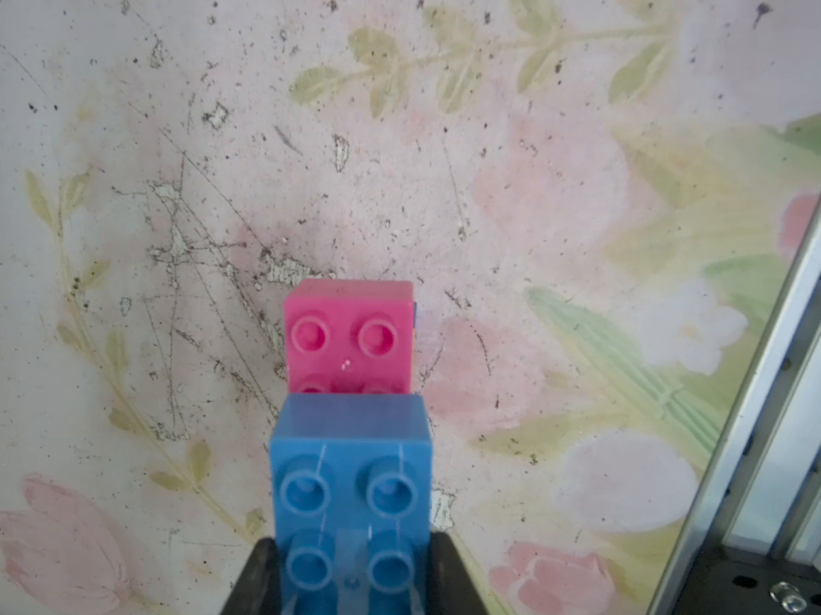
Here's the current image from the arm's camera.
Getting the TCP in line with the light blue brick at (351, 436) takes 0cm left and 3cm up.
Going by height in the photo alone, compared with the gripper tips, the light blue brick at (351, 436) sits higher.
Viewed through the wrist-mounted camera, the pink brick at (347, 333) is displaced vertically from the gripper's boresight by 4cm up.
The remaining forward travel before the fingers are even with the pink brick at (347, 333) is 3cm.
